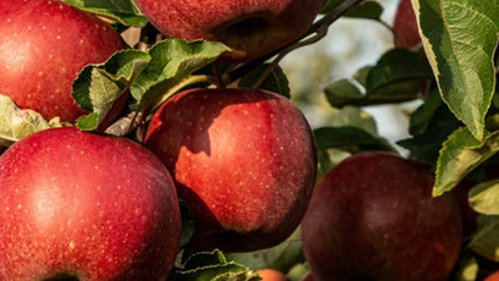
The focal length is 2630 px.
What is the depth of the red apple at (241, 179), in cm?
100.0
